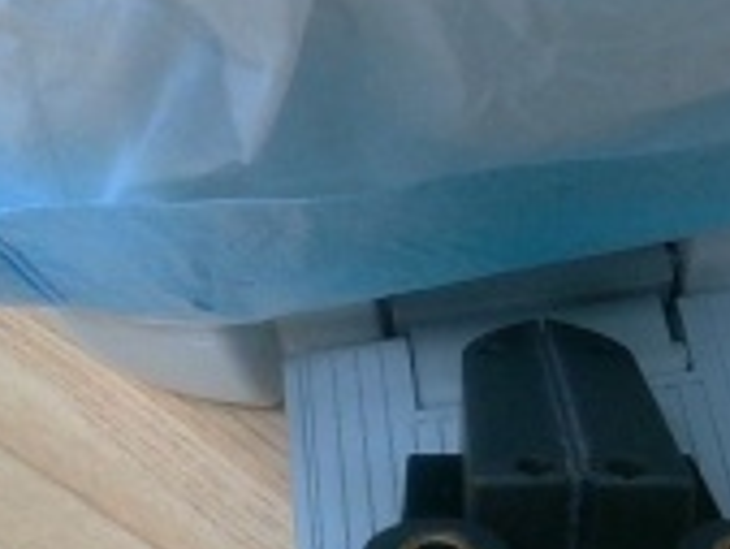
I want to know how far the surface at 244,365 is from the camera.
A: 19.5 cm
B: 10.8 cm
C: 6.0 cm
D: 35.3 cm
B
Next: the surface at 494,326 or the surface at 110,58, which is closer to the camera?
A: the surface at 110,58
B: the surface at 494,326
A
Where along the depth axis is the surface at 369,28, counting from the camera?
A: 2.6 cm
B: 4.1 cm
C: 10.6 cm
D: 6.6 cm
D
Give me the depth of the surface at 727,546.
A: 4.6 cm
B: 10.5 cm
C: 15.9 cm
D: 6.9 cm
D
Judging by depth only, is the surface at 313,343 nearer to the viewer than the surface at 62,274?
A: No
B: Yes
A
